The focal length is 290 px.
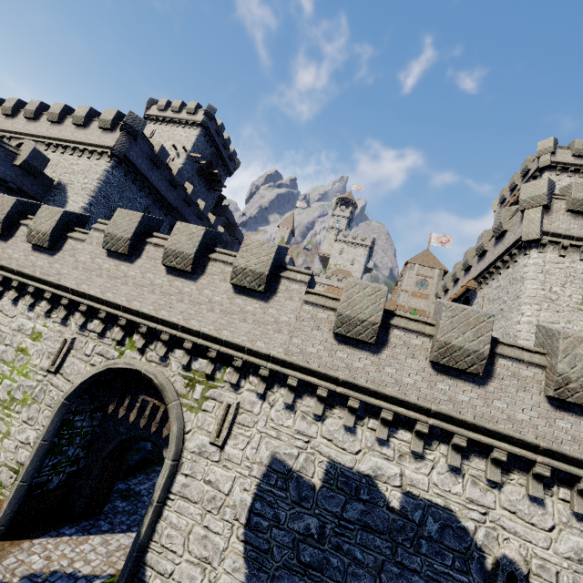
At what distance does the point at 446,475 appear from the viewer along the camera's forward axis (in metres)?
8.21

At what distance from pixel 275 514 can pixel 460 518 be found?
16.7 feet

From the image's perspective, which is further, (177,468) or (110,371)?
(110,371)

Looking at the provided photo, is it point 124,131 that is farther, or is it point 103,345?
point 124,131

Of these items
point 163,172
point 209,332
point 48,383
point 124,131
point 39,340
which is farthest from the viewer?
point 163,172

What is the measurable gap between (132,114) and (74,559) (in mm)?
28144

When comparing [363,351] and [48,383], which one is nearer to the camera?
[363,351]

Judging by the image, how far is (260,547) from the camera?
839 centimetres

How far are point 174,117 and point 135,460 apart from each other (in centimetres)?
4333

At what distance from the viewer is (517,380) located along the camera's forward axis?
8.24 meters

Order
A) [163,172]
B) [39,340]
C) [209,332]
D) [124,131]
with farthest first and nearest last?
[163,172], [124,131], [39,340], [209,332]

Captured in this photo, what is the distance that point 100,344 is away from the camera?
1141 centimetres

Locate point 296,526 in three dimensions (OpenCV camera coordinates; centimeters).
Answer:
(14, 680, 841)

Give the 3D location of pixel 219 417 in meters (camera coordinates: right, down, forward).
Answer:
(-2.39, 4.16, 9.62)

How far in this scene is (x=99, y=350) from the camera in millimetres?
11344

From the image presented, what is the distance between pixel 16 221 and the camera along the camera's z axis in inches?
539

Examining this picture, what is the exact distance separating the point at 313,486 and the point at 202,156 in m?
44.3

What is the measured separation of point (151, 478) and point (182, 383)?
33.4ft

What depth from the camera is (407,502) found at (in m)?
8.16

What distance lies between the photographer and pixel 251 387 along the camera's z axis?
9.89 m

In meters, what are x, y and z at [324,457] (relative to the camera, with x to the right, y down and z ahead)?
(1.01, 5.06, 8.87)

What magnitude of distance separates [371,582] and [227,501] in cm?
444

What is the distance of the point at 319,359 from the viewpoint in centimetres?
936
